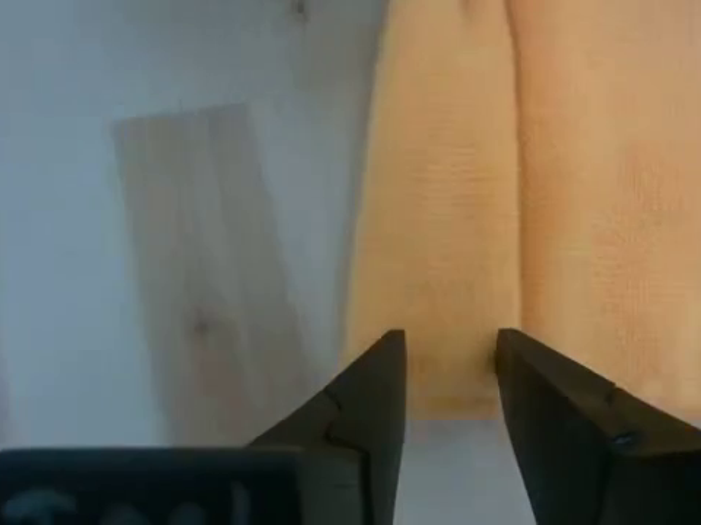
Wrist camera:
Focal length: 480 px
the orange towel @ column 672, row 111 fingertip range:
96 millimetres
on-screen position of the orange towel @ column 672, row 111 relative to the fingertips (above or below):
above
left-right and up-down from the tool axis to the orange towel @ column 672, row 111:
right: 67 millimetres, up: 50 millimetres
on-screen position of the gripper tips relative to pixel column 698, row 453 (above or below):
above
